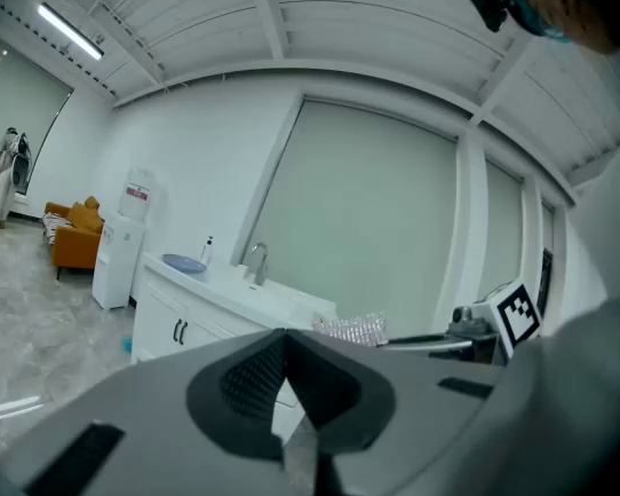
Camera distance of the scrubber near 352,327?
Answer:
0.193 metres
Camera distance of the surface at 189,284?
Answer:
0.614 metres
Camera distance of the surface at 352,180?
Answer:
1.309 metres
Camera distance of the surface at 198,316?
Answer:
0.621 metres
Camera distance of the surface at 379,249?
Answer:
1.243 metres
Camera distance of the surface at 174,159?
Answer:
1.271 metres
